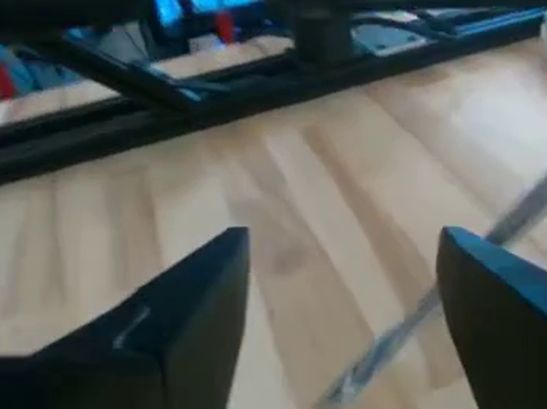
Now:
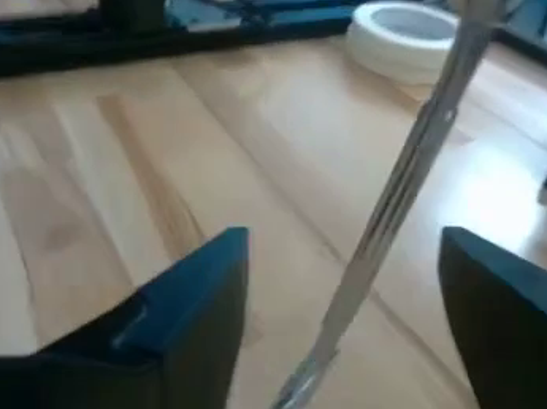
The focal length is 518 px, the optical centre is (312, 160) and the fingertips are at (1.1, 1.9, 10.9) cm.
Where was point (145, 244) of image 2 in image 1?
[362, 262]
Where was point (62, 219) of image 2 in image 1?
[286, 243]
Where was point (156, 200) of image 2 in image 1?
[365, 218]
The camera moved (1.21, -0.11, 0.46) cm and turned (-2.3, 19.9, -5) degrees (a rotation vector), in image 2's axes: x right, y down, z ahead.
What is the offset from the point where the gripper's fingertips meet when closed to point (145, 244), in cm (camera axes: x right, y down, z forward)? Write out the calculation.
Match in image 1: (362, 262)
Lens distortion: small
Without the rotation = (362, 262) rotated by (2.3, -19.9, 5) degrees = (171, 239)
Shift in x = 171 - 145 = 26 px
Pixels from centre = 171 - 312 = -141 px
Depth = (focal length * move right - pixels from centre * move ahead) / shift = (518 * 1.21 - (-141) * 0.46) / 26 = (626.78 - (-64.86)) / 26 = 691.64 / 26 = 26.6 cm
Right of the camera = (x - centre x) * depth / focal length = (145 - 312) * 26.6 / 518 = -8.6 cm
Down from the camera = (y - centre y) * depth / focal length = (244 - 160) * 26.6 / 518 = 4.3 cm
Offset = (right, down, depth) - fingertips = (-8.6, 4.3, 26.6) - (1.1, 1.9, 10.9) = (-9.7, 2.4, 15.7) cm
Between the fingers? no
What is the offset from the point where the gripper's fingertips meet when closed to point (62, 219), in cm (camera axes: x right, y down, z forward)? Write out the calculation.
Match in image 1: (286, 243)
Lens distortion: small, but the parallax is too slight for a reliable depth
Depth by eye ≈ 26.5 cm
Right of the camera = (x - centre x) * depth / focal length = (62 - 312) * 26.5 / 518 = -12.8 cm
Down from the camera = (y - centre y) * depth / focal length = (219 - 160) * 26.5 / 518 = 3.0 cm
Offset = (right, down, depth) - fingertips = (-12.8, 3.0, 26.5) - (1.1, 1.9, 10.9) = (-13.9, 1.1, 15.6) cm
Between the fingers? no
